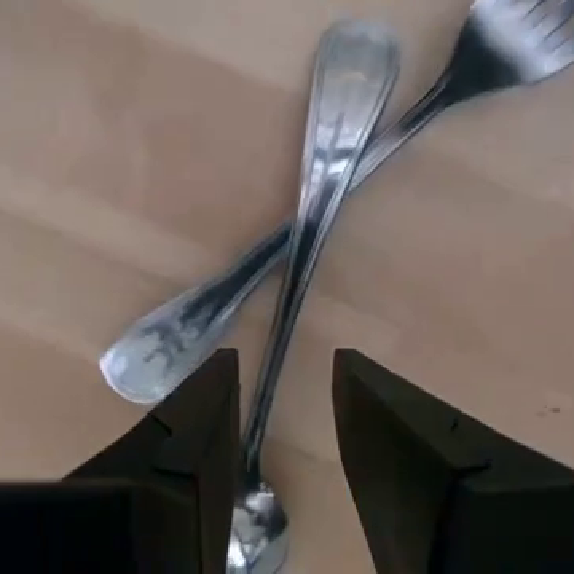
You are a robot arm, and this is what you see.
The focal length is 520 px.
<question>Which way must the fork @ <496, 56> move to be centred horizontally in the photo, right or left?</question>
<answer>left</answer>
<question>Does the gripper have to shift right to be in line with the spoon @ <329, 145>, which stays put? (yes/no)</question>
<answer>Yes.</answer>
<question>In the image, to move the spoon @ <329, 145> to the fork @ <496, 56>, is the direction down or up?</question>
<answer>up</answer>
